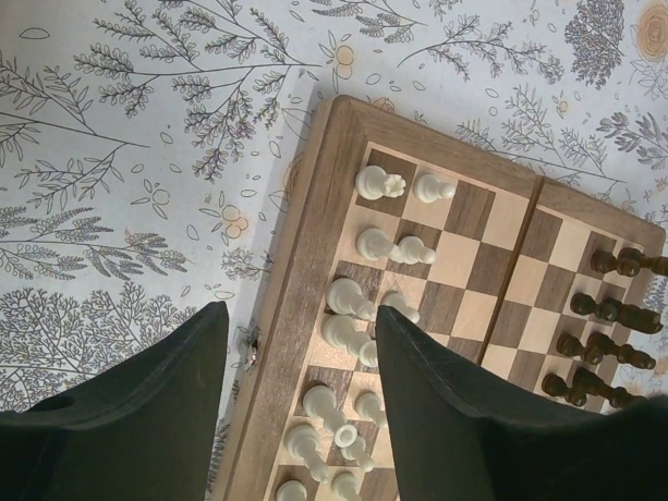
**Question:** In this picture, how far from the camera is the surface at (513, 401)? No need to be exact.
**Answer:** 0.08 m.

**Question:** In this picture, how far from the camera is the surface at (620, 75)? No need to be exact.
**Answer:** 0.35 m.

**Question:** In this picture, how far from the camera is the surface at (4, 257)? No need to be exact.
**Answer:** 0.21 m.

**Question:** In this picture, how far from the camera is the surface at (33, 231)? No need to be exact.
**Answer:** 0.21 m.

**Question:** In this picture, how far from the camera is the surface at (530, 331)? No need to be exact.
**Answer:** 0.32 m.

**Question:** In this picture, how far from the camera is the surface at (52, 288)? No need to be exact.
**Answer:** 0.22 m.

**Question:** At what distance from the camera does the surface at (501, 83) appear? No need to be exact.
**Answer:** 0.31 m.

